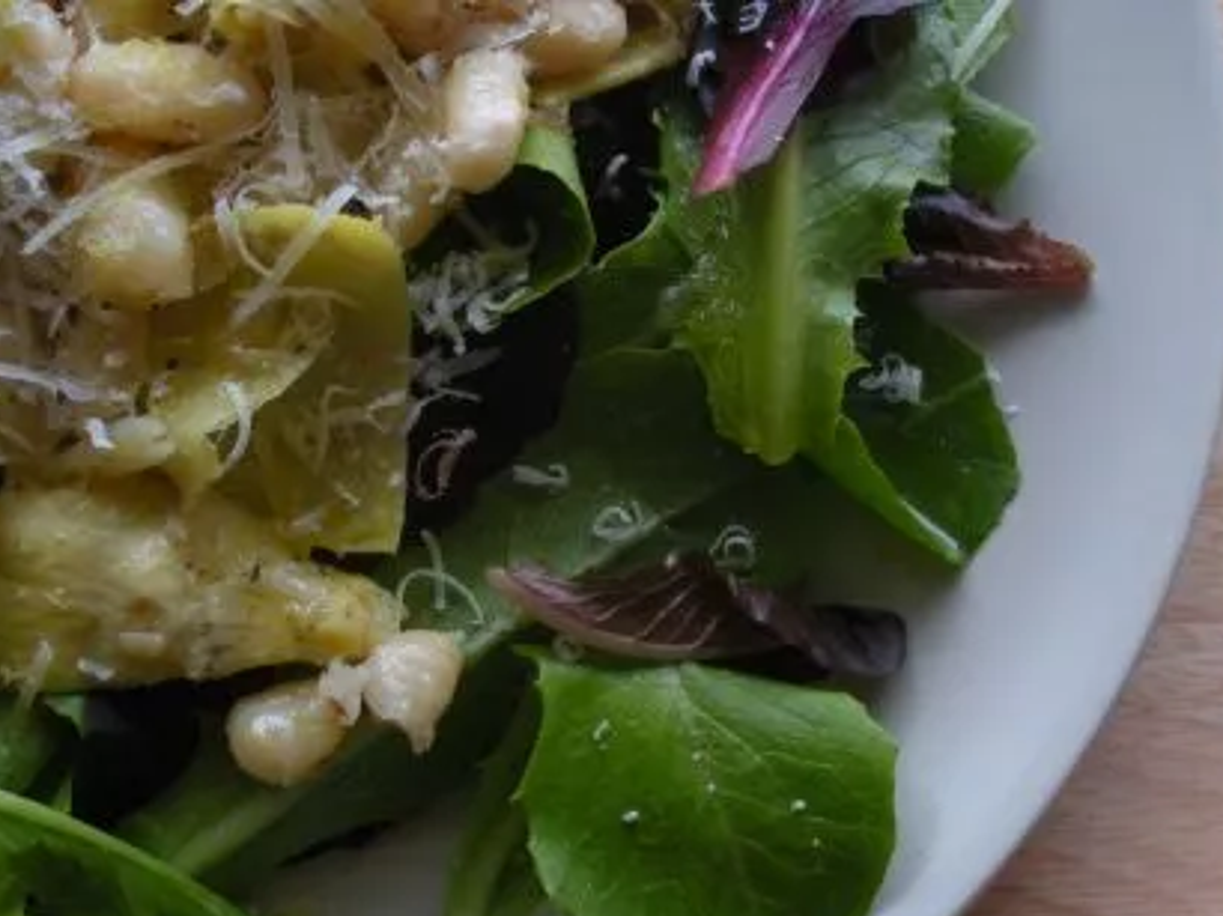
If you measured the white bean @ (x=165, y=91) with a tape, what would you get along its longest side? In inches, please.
0.8 in
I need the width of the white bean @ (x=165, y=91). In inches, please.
0.4 in
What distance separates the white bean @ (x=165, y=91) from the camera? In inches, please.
12.0 in
